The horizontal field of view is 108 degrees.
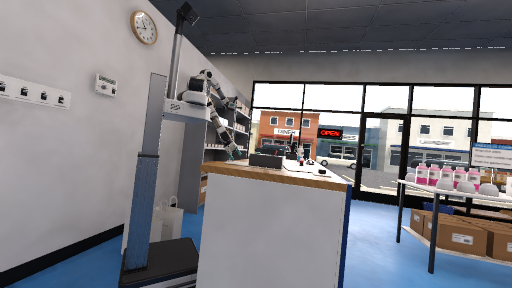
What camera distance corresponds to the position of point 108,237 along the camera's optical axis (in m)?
1.756

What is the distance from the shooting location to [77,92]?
141.6 centimetres

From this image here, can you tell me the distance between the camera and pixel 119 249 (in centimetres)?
164.0

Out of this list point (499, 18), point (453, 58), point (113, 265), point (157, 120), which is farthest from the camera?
point (453, 58)

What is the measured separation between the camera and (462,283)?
166.1cm

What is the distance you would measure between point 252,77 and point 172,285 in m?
5.015

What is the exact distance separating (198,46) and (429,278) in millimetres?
6223

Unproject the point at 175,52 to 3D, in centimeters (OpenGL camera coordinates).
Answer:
(-51.5, 58.5, -119.7)

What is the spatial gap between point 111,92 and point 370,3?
4112 mm

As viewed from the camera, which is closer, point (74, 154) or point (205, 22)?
point (74, 154)

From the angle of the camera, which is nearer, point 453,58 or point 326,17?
point 326,17

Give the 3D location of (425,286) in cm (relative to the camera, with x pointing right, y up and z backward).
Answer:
(141.9, -119.3, -156.7)

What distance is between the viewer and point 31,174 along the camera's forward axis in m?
1.215

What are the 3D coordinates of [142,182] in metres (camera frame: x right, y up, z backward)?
(-0.640, -0.217, -1.055)

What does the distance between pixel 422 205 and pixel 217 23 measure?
6.159m

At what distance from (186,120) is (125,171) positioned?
1105 mm

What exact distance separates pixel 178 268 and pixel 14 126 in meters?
1.301

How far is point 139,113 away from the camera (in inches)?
77.27

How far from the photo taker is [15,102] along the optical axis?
1.119 metres

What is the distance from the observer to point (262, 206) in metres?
0.831

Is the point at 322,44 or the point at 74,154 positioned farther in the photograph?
the point at 322,44

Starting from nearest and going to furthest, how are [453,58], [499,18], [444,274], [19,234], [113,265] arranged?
[19,234], [113,265], [444,274], [499,18], [453,58]

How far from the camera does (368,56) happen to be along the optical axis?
460.8cm
